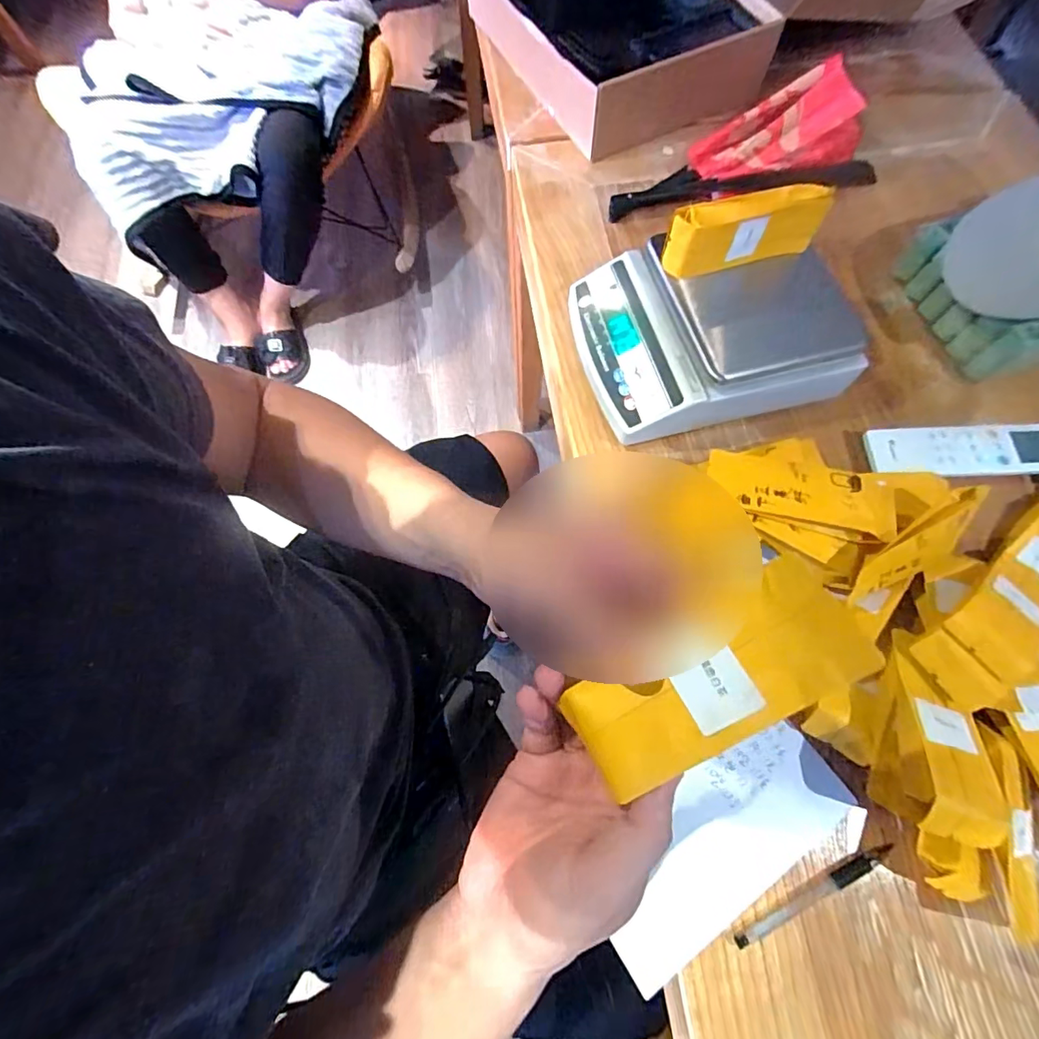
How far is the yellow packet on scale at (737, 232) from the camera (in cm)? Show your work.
Edge pixels: (664, 246), (829, 210)
True size across the line of sight ≈ 15.4 cm
Size in pixels = sqrt((829 - 664)^2 + (246 - 210)^2) = 169 px
Focal length ≈ 500 px
Distance from the camera = focal length * true size / size in pixels = 500 * 15.4 / 169 = 45.6 cm
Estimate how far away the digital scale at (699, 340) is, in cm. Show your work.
Edge pixels: (573, 336), (867, 336)
True size across the line of sight ≈ 29.1 cm
Size in pixels = 867 - 573 = 294 px
Distance from the camera = focal length * true size / size in pixels = 500 * 29.1 / 294 = 49.5 cm
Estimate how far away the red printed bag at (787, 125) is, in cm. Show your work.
Edge pixels: (700, 177), (852, 81)
True size across the line of sight ≈ 21.2 cm
Size in pixels = sqrt((852 - 700)^2 + (177 - 81)^2) = 180 px
Distance from the camera = focal length * true size / size in pixels = 500 * 21.2 / 180 = 58.9 cm
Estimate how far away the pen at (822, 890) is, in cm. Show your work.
Edge pixels: (733, 941), (891, 845)
True size across the line of sight ≈ 13.6 cm
Size in pixels = sqrt((891 - 733)^2 + (941 - 845)^2) = 185 px
Distance from the camera = focal length * true size / size in pixels = 500 * 13.6 / 185 = 36.8 cm
